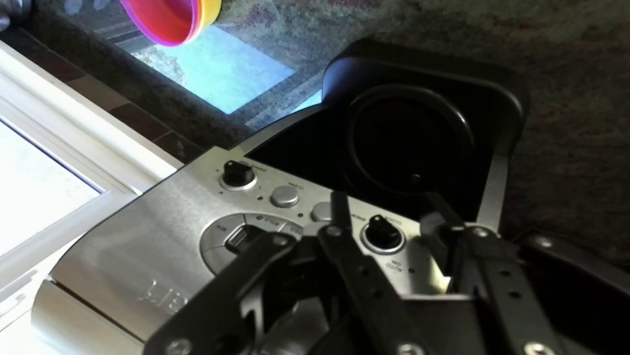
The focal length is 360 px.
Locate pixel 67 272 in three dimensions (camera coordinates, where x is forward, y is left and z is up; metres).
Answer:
(0.154, 0.107, -0.040)

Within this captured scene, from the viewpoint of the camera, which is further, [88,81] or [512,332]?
[88,81]

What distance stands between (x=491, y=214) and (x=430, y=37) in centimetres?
19.2

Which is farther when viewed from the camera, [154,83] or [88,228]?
[154,83]

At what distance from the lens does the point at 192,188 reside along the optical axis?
0.627 feet

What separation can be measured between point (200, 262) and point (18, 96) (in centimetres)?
70.3

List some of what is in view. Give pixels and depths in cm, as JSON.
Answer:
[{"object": "black knob", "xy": [383, 236], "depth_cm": 16.3}]

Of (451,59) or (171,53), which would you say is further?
(171,53)

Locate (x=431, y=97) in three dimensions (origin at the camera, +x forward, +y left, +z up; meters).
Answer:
(0.326, -0.103, 0.073)

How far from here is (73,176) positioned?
1.918 feet

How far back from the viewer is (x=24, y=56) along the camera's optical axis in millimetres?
636

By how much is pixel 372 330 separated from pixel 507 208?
0.38 meters

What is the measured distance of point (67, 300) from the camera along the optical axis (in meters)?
0.15

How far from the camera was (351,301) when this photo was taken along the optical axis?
8.7 cm

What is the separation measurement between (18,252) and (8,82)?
36.1 centimetres

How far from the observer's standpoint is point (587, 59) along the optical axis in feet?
0.96

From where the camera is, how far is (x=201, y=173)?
0.661 feet

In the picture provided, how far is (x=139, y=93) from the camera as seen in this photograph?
0.63 m
